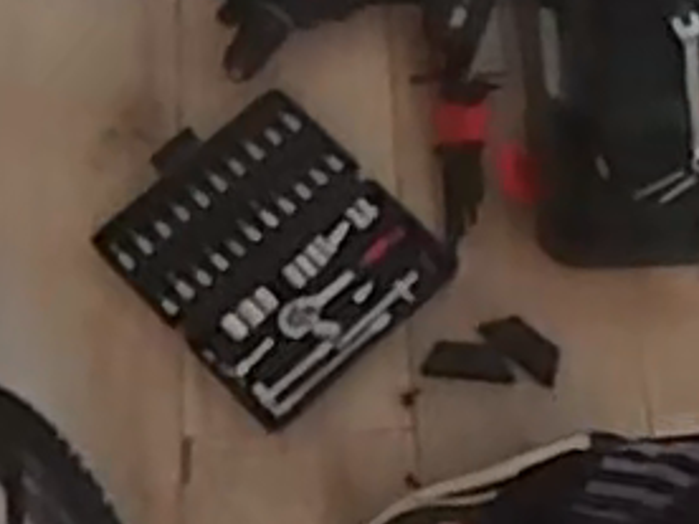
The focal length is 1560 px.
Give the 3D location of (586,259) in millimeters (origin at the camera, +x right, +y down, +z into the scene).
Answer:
(208, -2, 1390)

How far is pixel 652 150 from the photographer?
142.5 centimetres

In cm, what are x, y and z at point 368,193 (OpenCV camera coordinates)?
(1.7, -6.1, 140.3)

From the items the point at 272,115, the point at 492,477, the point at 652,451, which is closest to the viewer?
the point at 652,451

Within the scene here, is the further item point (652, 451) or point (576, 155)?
point (576, 155)

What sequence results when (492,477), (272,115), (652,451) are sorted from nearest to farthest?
1. (652,451)
2. (492,477)
3. (272,115)

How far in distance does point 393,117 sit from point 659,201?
0.249 m

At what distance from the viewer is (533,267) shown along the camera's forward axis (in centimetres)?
138.7

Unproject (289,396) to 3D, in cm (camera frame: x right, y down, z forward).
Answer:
(-5.1, 11.5, 133.6)

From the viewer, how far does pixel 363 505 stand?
52.10 inches

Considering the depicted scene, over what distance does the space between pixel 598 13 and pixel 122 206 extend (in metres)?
0.474

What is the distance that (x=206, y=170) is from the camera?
55.77 inches

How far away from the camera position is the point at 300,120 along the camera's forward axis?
1429mm

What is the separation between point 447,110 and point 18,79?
39.9cm

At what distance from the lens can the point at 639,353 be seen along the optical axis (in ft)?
4.539

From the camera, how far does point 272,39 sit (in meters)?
1.441

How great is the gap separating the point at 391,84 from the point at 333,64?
57 mm

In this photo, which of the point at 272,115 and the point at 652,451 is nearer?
the point at 652,451

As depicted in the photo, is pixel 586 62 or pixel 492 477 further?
pixel 586 62

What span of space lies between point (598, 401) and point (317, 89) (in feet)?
1.239

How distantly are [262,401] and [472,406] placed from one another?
18.3 centimetres

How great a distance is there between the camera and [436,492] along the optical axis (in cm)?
130.3

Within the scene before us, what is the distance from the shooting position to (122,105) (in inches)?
57.10
